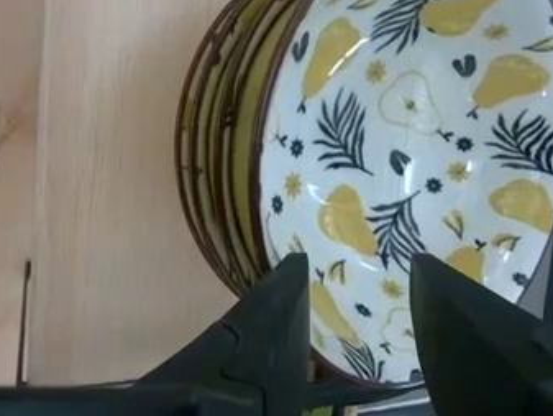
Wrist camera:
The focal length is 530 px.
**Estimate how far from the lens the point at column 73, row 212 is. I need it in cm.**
Looks like 17.2 cm.

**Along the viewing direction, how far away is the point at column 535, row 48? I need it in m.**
0.152 m or so.

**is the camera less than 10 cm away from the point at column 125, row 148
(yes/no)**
no

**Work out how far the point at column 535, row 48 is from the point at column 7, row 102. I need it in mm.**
approx 265 mm

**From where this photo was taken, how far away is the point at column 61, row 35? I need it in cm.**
Looks like 16.4 cm.

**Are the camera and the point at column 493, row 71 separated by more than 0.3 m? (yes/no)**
no

